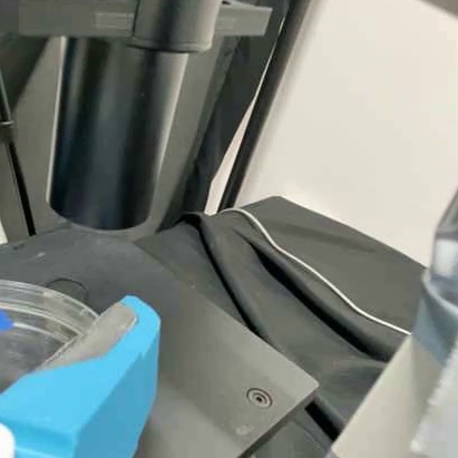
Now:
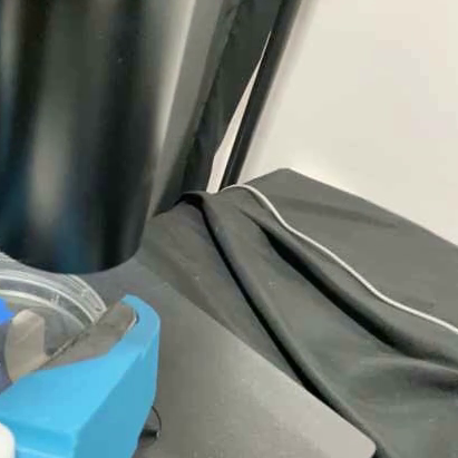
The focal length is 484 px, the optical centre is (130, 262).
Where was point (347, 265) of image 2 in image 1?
[328, 282]
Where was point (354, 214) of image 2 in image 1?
[338, 238]
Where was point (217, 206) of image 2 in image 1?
[214, 226]
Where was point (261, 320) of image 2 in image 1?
[248, 324]
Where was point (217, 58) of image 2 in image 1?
[217, 96]
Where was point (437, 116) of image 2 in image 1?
[412, 153]
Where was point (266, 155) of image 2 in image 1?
[261, 183]
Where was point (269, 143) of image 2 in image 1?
[262, 173]
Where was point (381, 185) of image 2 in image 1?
[363, 213]
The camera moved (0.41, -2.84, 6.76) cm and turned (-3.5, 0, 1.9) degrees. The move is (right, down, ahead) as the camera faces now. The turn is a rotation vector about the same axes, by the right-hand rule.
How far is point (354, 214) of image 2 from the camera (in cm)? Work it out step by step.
In image 1: (338, 238)
Lens distortion: small
With the camera's turn undone = (338, 238) rotated by (3.5, 0, -1.9) degrees = (338, 201)
Parallax in x = 338 - 354 = -16 px
Pixels from centre = 338 - 130 = 208 px
Depth = (focal length × move right - pixels from centre × move ahead) / parallax = (484 × 0.41 - 208 × 6.76) / (-16) = (198.44 - 1406.08) / (-16) = -1207.64 / (-16) = 75.5 cm
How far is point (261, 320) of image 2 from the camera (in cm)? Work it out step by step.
In image 1: (248, 324)
Lens distortion: small
With the camera's turn undone = (248, 324) rotated by (3.5, 0, -1.9) degrees = (249, 290)
Parallax in y = 290 - 320 = -30 px
Pixels from centre = 290 - 262 = 28 px
Depth = (focal length × move down - pixels from centre × move ahead) / parallax = (484 × (-2.84) - 28 × 6.76) / (-30) = (-1374.56 - 189.28) / (-30) = -1563.84 / (-30) = 52.1 cm
